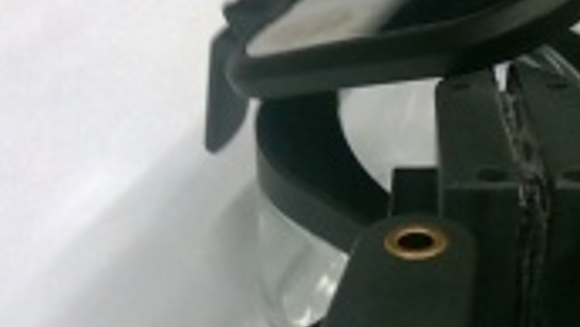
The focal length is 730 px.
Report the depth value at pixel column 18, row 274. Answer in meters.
0.214 m
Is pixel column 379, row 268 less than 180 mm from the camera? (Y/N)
Y
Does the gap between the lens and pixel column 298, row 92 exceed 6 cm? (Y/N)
Y
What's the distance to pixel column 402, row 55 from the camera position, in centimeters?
11.0 cm
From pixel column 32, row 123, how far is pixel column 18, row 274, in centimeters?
5.2 cm
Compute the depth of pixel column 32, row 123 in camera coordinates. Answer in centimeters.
24.4 cm
